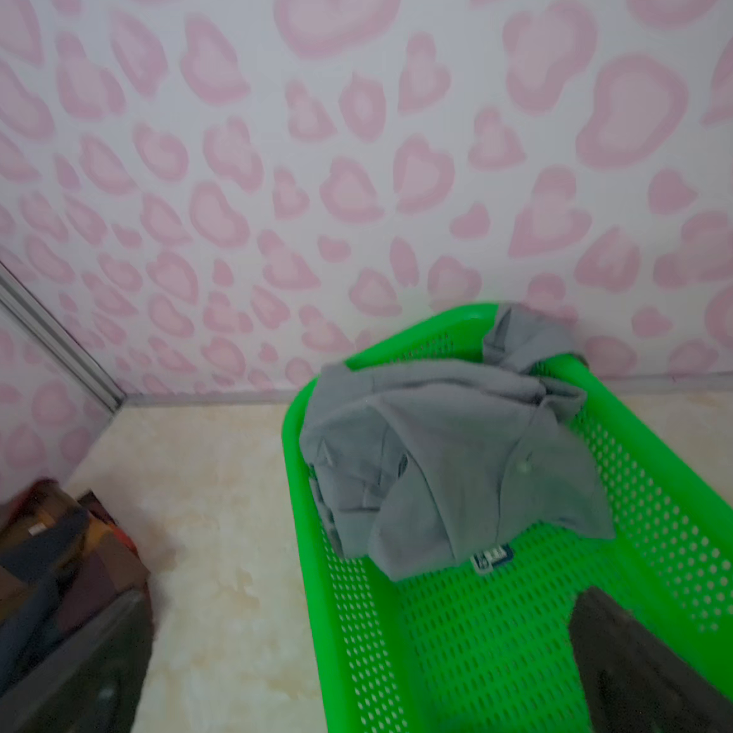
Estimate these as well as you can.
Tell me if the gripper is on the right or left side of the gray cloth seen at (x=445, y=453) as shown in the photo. Left.
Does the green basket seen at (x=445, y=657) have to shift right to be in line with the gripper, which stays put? No.
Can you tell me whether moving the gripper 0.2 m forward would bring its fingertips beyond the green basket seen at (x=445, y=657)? Yes.
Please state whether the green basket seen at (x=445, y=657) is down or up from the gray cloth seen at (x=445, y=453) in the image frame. Down.
